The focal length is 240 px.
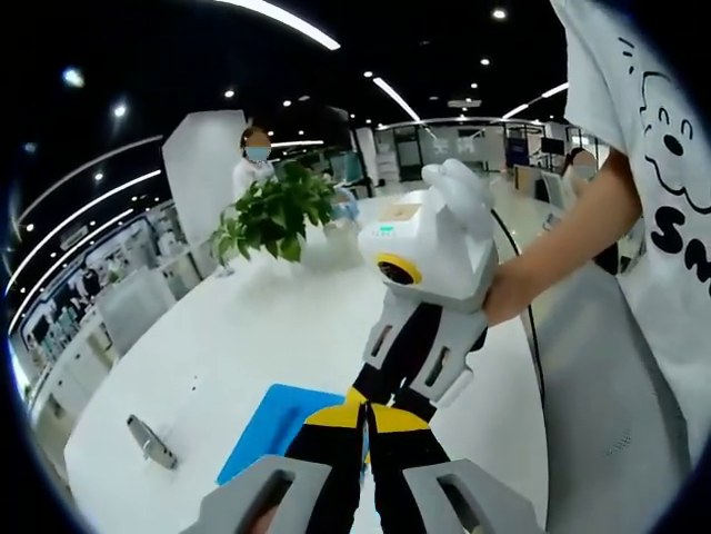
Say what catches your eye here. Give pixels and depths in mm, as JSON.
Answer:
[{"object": "container", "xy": [279, 421], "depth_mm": 267}]

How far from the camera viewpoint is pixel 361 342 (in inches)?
15.72

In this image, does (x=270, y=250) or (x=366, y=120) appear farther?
(x=366, y=120)

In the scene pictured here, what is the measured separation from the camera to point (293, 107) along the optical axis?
3071mm

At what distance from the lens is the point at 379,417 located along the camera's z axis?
0.096 meters

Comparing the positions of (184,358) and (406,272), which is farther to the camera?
(184,358)

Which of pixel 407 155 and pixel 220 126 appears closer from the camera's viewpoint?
pixel 220 126

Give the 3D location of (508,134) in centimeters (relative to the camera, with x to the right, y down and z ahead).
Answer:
(352.0, -391.2, 418.8)

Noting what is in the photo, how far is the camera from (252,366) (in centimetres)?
38.8

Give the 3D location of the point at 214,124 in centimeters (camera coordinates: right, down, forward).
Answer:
(-212.6, -227.6, 210.3)

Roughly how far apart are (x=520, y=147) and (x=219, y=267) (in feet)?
20.963

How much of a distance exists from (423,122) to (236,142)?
422.8 centimetres

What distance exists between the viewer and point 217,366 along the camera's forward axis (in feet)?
1.308

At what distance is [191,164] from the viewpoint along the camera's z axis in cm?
215.2

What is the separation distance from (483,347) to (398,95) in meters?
4.912

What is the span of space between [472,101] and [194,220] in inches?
232.50

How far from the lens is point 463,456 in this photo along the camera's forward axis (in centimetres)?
19.8

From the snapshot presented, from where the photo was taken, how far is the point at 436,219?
11.1cm
